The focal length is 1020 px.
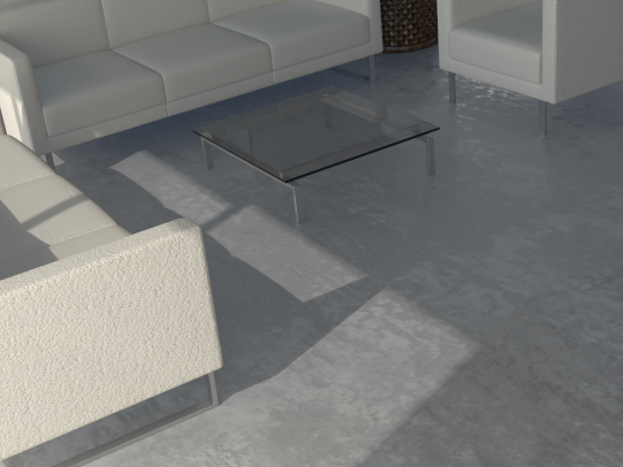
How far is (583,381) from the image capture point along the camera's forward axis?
284 centimetres

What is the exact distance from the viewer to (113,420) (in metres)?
2.87

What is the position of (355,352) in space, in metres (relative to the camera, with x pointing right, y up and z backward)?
(0.13, -0.36, -3.07)

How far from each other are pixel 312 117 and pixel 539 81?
0.96 meters

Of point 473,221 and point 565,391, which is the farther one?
point 473,221

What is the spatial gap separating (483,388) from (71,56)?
2.96 m

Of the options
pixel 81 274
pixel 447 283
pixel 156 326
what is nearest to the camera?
pixel 81 274

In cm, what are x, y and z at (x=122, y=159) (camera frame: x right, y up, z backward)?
(-87, 34, -469)

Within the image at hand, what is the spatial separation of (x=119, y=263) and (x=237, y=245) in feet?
4.28

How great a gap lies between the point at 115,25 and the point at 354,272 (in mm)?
2202

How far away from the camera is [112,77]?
4552 mm

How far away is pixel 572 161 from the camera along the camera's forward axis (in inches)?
164

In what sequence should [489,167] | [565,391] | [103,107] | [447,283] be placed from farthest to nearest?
[103,107]
[489,167]
[447,283]
[565,391]

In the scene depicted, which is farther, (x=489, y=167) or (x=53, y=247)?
(x=489, y=167)

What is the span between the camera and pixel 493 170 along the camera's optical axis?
13.6ft

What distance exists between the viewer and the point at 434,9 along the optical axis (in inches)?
225

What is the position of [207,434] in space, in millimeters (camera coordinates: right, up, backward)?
(-284, -551, -2776)

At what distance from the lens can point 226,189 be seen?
4.26 meters

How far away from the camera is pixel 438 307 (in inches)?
128

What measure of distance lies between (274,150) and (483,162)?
34.0 inches

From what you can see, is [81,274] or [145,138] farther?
[145,138]

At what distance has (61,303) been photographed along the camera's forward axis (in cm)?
244

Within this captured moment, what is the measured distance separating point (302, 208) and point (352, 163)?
0.56 metres
